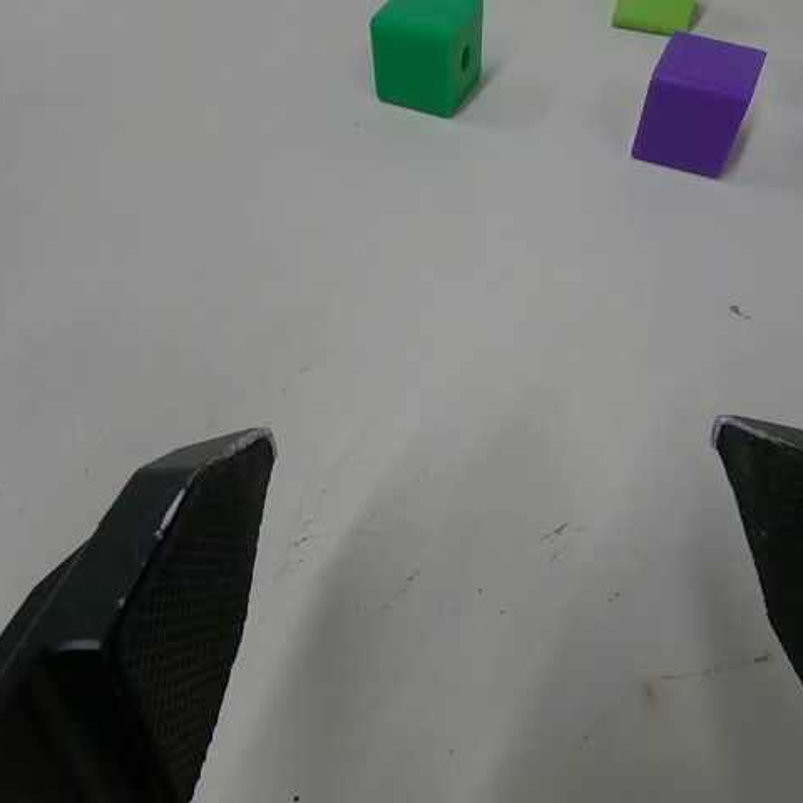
Q1. Could you estimate how far the small purple plastic block @ x=703, y=84 is from the camera in cm? Number only.
A1. 18.9

Q2. Judging by the image, how wide do you think the small purple plastic block @ x=703, y=84 is in cm? Number only.
A2. 2.9

